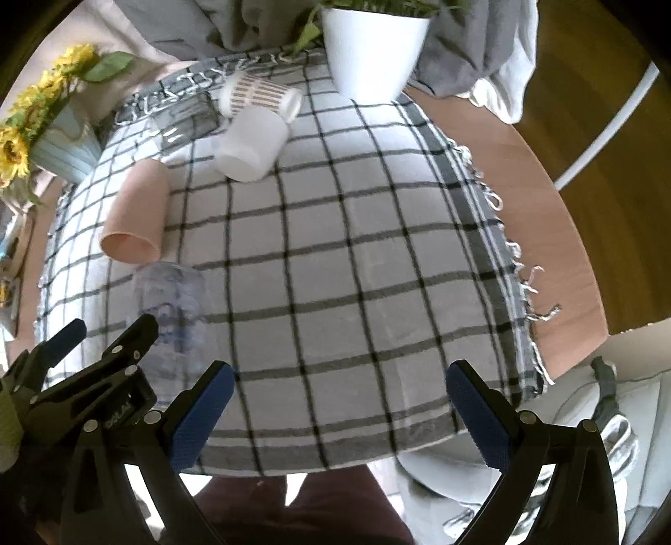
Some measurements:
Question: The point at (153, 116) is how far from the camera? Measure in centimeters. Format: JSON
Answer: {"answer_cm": 23.5}

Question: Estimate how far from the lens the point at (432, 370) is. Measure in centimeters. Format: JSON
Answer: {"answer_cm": 20.7}

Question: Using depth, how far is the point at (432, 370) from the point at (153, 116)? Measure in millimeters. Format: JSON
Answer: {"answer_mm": 469}

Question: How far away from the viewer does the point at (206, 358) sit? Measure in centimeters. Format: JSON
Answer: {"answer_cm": 20.6}

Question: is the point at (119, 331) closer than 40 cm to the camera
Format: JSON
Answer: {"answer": true}

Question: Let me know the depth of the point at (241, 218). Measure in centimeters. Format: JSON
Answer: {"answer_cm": 24.7}

